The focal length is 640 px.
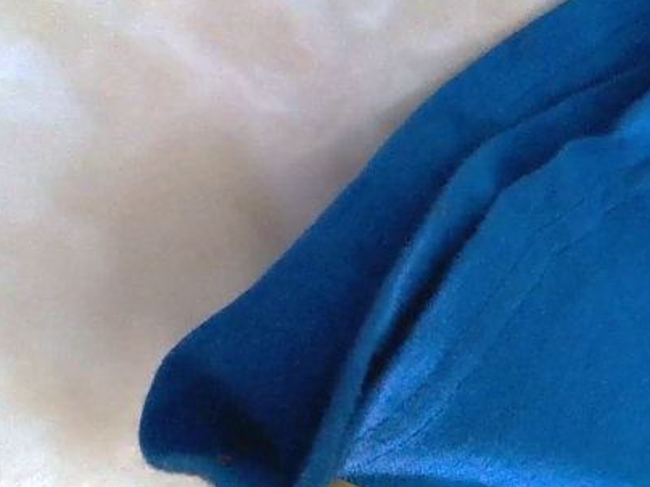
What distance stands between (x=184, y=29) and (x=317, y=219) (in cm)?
4.1

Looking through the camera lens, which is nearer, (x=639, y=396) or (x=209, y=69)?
(x=209, y=69)

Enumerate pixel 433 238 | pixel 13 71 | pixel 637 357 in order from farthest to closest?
1. pixel 637 357
2. pixel 433 238
3. pixel 13 71

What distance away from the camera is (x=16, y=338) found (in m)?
0.105

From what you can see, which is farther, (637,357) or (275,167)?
(637,357)

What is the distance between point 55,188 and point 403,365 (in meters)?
0.071

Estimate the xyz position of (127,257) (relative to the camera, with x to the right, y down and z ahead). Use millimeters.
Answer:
(-35, 3, 110)

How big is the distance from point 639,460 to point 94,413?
11.9 cm

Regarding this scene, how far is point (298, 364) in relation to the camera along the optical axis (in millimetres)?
115

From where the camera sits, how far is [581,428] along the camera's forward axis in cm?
13.8

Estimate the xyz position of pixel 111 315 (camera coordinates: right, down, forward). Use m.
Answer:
(-0.038, 0.013, 0.110)

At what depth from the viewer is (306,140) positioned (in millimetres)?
119

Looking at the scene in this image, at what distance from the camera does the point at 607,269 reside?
141 mm

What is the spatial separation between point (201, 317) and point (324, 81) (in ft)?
0.161

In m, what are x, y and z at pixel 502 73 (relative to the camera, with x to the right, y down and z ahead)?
(0.035, -0.034, 0.129)

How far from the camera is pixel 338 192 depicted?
122mm

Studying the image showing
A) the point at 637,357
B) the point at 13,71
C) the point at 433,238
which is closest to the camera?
the point at 13,71

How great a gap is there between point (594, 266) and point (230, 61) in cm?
8.8

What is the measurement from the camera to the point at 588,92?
0.134 m

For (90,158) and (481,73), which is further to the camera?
(481,73)

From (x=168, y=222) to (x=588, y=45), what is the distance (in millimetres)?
93

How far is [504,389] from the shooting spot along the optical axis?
13.2cm

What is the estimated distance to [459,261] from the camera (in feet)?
0.409
